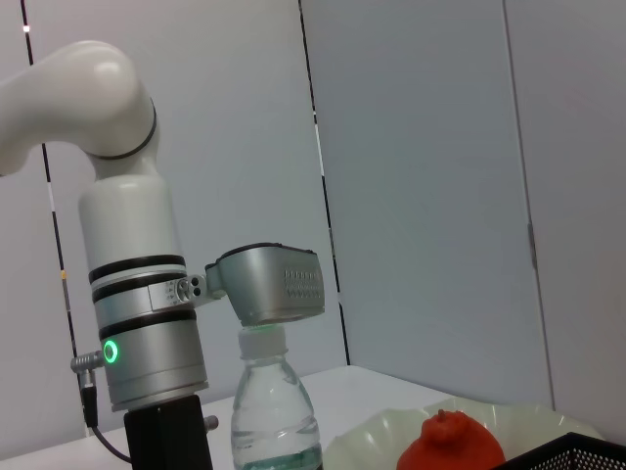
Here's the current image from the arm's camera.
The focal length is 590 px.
If you measured straight from the spot at (566, 185) to the spot at (509, 191) with a ruler, what would you get in cm? Round it. -> 7
Give me the range from the camera to the spot at (157, 224). (Unit: cm) Round it. -> 36
The spot at (246, 203) or the spot at (161, 343): which one is farther away from the camera? -> spot at (246, 203)
Distance to the spot at (509, 191) exceeds distance to the pale green fruit plate near (391, 441) by how much in cm? Round it. -> 11
Estimate depth: the spot at (566, 185). (Unit: cm) Round it. -> 58
Looking at this photo, is the spot at (559, 392) or the spot at (307, 121) farther from where the picture was taken? -> spot at (307, 121)
How far is the spot at (559, 392) located from the pale green fruit plate near (391, 441) in cm? Round it. -> 21
